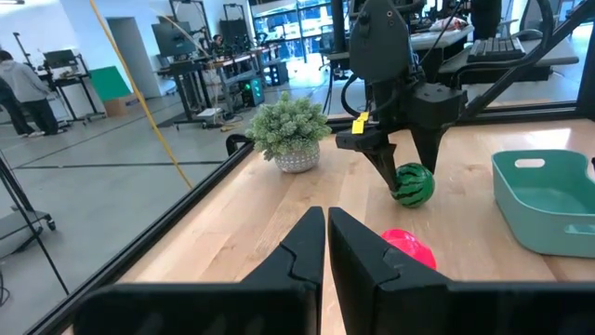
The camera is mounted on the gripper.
- width check, the fuzzy pale-green potted plant vs 170 mm: is it wider
(Y/N)
- N
- Compare the red toy fruit with the fuzzy pale-green potted plant: which one is closer to the camera?
- The red toy fruit
- Find the distance between the fuzzy pale-green potted plant at column 285, row 131 and the red toy fruit at column 400, row 237. Give it in mm. A rough figure will do.
- 285 mm
